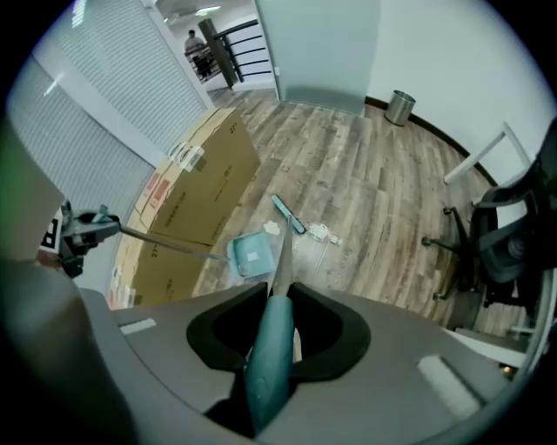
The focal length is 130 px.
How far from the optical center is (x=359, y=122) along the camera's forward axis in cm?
93.5

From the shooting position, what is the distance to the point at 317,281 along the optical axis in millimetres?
642

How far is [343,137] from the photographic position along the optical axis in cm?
89.8

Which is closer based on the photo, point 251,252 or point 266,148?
point 251,252

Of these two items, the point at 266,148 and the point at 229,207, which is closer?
the point at 229,207

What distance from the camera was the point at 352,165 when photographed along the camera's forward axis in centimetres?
80.9

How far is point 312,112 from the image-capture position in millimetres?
1051

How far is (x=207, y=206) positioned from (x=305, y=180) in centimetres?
61.0

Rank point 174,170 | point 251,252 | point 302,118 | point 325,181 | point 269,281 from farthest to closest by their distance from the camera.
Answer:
1. point 302,118
2. point 325,181
3. point 251,252
4. point 269,281
5. point 174,170

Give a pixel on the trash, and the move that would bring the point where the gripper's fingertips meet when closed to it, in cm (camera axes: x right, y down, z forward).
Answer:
(322,233), offset (23.7, 2.4, 60.4)

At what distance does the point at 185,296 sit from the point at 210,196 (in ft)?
2.124

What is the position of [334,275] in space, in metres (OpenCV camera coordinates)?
(0.283, 0.296, 0.637)

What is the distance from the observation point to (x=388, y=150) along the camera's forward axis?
2.639 ft

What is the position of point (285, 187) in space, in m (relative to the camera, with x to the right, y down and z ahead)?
(0.024, -0.211, 0.836)

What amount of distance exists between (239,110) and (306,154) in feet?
3.709

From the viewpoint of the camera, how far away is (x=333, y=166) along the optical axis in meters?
0.829

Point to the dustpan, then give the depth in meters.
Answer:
[251, 256], 0.723 meters

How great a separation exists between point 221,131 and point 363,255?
954mm

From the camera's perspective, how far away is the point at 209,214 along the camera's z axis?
652mm
